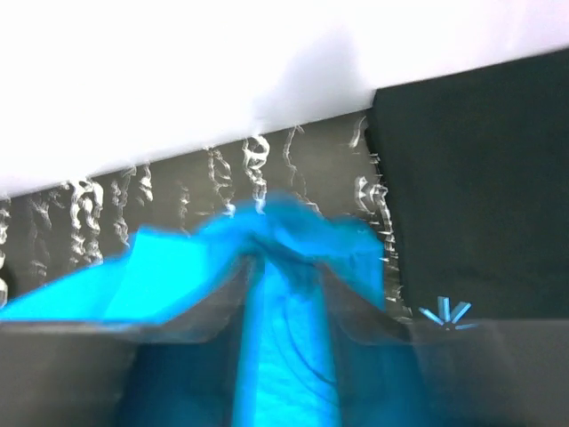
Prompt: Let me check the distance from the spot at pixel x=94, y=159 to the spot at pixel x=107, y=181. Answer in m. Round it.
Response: 0.04 m

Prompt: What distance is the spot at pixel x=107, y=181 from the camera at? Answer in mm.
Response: 410 mm

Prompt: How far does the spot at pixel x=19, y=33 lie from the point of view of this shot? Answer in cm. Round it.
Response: 20 cm

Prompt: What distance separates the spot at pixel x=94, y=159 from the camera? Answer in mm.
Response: 376 mm

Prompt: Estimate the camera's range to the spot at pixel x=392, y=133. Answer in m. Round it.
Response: 0.32 m

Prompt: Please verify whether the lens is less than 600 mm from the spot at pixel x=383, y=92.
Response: yes

